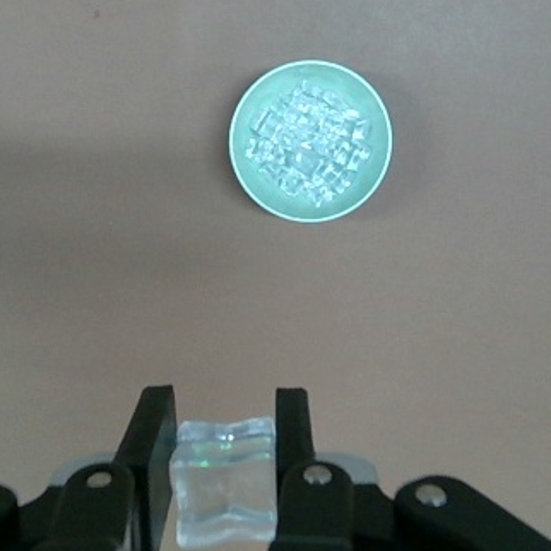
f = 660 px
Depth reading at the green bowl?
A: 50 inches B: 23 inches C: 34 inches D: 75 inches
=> B
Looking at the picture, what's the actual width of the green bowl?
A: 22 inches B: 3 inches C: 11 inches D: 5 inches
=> D
